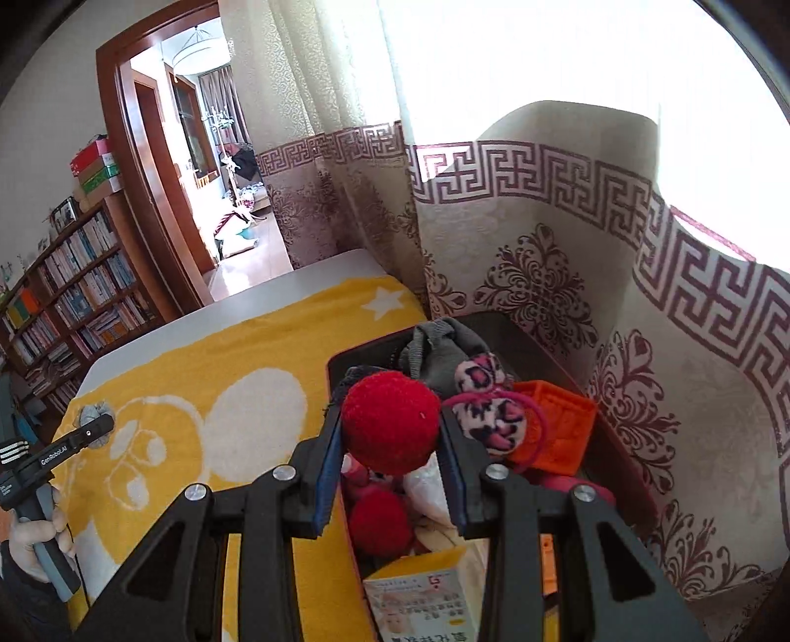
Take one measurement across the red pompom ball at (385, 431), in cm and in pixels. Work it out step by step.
True size: about 3.7 cm
Edges: (369, 467), (409, 378)
Size in the image = sqrt((409 - 369)^2 + (467 - 378)^2) = 98 px
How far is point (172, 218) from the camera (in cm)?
138.6
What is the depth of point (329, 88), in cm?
31.9
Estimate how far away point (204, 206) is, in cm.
258.2
